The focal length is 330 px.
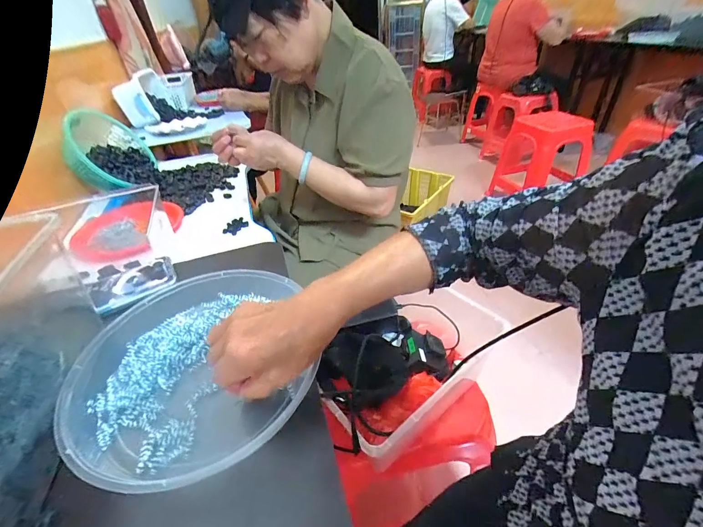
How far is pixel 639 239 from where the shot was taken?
193 millimetres

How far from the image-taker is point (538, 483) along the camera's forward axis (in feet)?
0.93

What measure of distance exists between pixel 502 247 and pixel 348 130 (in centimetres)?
64.4

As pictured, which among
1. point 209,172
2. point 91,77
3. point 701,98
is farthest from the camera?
point 701,98

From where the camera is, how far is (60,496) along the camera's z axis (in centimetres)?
25.5

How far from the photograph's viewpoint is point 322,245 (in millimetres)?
813

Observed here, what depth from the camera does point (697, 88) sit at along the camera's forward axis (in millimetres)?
1636

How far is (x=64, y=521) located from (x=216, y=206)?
0.72 meters

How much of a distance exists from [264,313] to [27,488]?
21.6cm

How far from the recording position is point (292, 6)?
57.3cm

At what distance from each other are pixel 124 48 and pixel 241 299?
5.746ft

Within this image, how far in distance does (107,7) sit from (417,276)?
1816 mm

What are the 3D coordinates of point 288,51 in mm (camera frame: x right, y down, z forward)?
(-118, -396, 612)

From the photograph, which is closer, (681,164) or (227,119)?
(681,164)

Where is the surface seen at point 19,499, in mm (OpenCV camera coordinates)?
(-244, 174, 241)

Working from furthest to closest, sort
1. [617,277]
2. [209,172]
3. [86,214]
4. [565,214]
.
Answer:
[209,172] → [86,214] → [565,214] → [617,277]

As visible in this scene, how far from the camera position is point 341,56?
683 millimetres

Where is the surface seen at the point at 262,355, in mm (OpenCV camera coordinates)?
(-68, 70, 249)

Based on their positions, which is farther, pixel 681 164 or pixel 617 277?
pixel 617 277

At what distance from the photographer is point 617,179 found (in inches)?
8.41

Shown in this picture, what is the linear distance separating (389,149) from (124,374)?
808 mm

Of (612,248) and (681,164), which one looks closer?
(681,164)

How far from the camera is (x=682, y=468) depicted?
0.17m
